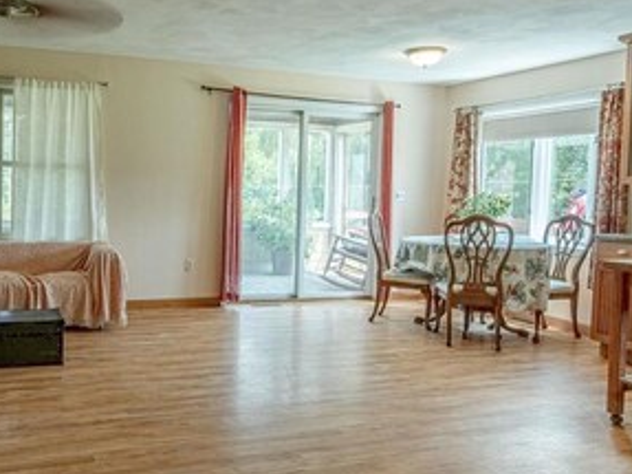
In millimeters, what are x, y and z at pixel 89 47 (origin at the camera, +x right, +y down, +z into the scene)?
(-2027, -1688, 5467)

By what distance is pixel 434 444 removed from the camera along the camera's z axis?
320 cm

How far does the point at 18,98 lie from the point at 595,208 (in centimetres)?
503

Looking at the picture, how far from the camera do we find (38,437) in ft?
9.37

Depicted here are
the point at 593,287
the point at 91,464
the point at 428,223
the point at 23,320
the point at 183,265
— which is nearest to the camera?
the point at 91,464

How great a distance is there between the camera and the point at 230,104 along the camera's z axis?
6.40 meters

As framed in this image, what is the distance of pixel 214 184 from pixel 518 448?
4.01m

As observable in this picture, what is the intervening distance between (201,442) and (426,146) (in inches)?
209

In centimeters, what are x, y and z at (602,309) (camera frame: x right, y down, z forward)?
(199, 51, 515)

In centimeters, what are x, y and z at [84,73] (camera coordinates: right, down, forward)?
(-215, -151, 568)

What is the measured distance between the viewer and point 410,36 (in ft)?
17.0

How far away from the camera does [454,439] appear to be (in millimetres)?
3281

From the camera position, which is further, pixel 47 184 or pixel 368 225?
pixel 368 225

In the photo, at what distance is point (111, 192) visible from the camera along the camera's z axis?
5.91m

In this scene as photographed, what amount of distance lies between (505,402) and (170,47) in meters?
3.81

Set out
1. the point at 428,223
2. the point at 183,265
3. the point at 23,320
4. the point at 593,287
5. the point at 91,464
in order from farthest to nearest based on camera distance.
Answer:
the point at 428,223, the point at 183,265, the point at 593,287, the point at 23,320, the point at 91,464

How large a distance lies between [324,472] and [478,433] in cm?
97

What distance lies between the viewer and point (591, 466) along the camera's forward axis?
3.12m

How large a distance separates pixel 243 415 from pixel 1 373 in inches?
63.3

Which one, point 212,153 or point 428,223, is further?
point 428,223

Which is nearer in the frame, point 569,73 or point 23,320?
point 23,320

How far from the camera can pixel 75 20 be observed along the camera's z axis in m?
3.55

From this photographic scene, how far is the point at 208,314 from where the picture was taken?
19.8 ft
